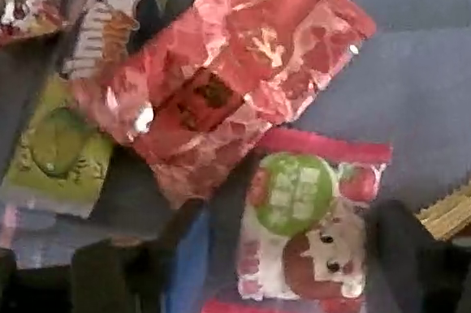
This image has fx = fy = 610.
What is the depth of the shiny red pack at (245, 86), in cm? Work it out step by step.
Actual span ≈ 4.4 cm
Endpoints: (176, 20), (284, 123)
Span in pixels = √((284 - 176)² + (123 - 20)²) = 149 px
Distance from the camera = focal length · actual span / span in pixels = 610 · 4.4 / 149 = 18.0 cm
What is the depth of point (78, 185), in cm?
17.4
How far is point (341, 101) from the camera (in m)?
0.192
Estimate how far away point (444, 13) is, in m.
0.206
